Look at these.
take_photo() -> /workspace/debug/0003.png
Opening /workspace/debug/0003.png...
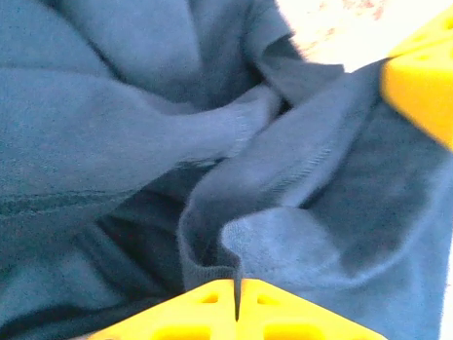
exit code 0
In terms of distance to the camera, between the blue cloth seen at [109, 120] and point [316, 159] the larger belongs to point [316, 159].
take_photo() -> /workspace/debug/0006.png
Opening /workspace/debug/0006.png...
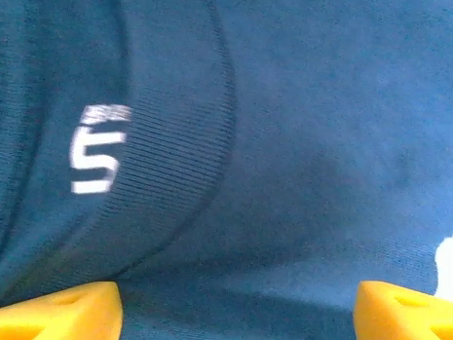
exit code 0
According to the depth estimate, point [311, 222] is 108 mm from the camera.
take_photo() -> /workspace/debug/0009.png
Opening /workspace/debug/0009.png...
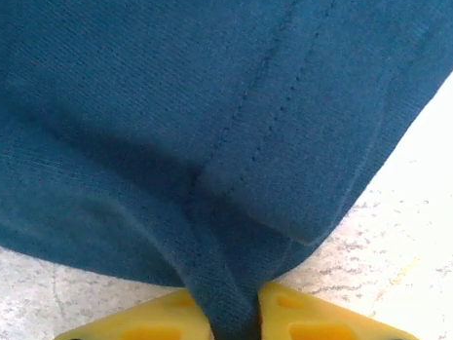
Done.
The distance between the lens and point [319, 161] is 76 mm.
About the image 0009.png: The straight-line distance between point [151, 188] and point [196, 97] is 21 mm.
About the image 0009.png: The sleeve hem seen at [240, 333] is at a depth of 78 mm.
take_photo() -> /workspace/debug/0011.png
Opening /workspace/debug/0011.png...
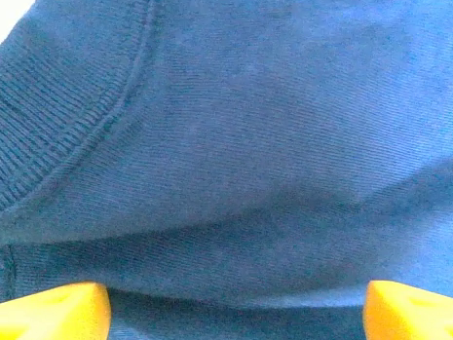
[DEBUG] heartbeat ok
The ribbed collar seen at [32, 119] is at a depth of 90 mm.
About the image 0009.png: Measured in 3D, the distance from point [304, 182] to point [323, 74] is 21 mm.
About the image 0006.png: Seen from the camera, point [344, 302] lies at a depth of 110 mm.
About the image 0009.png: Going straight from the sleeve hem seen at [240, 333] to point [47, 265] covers 47 mm.
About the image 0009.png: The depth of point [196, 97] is 73 mm.
